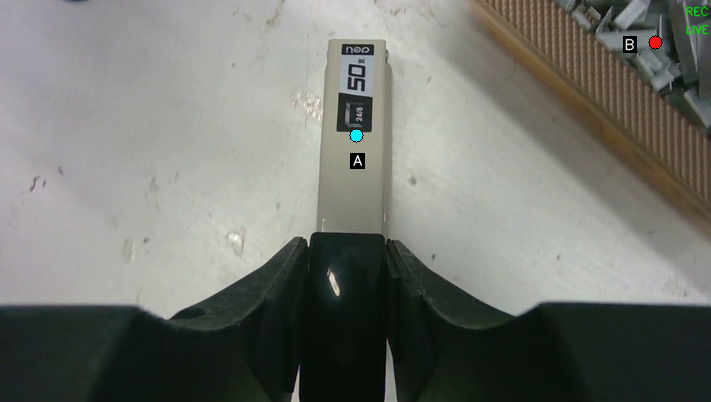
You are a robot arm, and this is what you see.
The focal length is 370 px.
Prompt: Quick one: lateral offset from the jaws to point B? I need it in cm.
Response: 13.6 centimetres right

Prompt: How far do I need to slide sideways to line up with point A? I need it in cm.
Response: 0.4 centimetres right

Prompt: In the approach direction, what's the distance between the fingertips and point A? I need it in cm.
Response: roughly 3.1 centimetres

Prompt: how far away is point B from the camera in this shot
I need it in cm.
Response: roughly 15.8 centimetres

